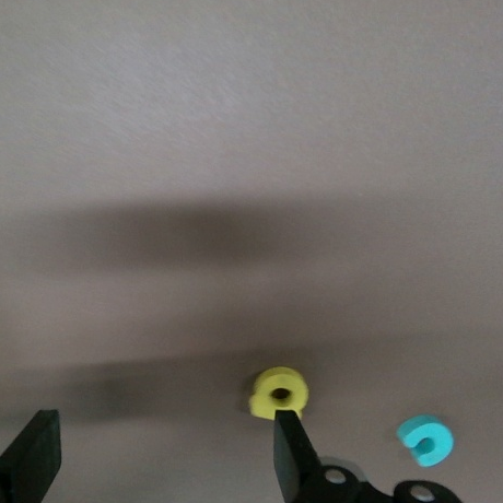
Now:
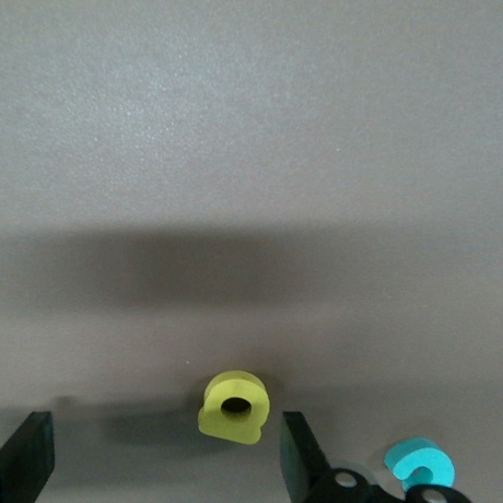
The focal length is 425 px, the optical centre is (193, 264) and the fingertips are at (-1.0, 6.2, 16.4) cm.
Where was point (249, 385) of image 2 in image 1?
[291, 378]
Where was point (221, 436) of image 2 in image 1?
[269, 418]
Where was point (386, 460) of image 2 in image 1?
[398, 432]
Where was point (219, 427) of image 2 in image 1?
[267, 410]
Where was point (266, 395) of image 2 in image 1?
[304, 385]
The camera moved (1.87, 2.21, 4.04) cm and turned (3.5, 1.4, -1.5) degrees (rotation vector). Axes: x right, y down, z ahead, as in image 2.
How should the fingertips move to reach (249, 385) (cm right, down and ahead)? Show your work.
In image 1: (291, 378)
Lens distortion: small
Without the rotation = (291, 378) rotated by (-3.5, -1.4, 1.5) degrees = (278, 408)
Parallax in x = 278 - 249 = 29 px
Pixels from centre = 278 - 193 = 85 px
Depth = (focal length * move right - pixels from centre * move ahead) / parallax = (425 * 1.87 - 85 * 4.04) / 29 = (794.75 - 343.4) / 29 = 451.35 / 29 = 15.6 cm
Right of the camera = (x - centre x) * depth / focal length = (249 - 193) * 15.6 / 425 = 2.1 cm
Down from the camera = (y - centre y) * depth / focal length = (385 - 264) * 15.6 / 425 = 4.4 cm
From the fingertips = (right, down, depth) - fingertips = (2.1, 4.4, 15.6) - (-1.0, 6.2, 16.4) = (3.1, -1.8, -0.8) cm
Would closing now pinch that exact spot? maybe
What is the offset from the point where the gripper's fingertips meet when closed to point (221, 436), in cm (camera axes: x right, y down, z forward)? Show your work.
In image 1: (269, 418)
Lens distortion: small
Without the rotation = (269, 418) rotated by (-3.5, -1.4, 1.5) degrees = (256, 449)
Parallax in x = 256 - 221 = 35 px
Pixels from centre = 256 - 193 = 63 px
Depth = (focal length * move right - pixels from centre * move ahead) / parallax = (425 * 1.87 - 63 * 4.04) / 35 = (794.75 - 254.52) / 35 = 540.23 / 35 = 15.4 cm
Right of the camera = (x - centre x) * depth / focal length = (221 - 193) * 15.4 / 425 = 1.0 cm
Down from the camera = (y - centre y) * depth / focal length = (436 - 264) * 15.4 / 425 = 6.2 cm
From the fingertips = (right, down, depth) - fingertips = (1.0, 6.2, 15.4) - (-1.0, 6.2, 16.4) = (2.0, 0.0, -1.0) cm
Would closing now pinch that exact spot? maybe
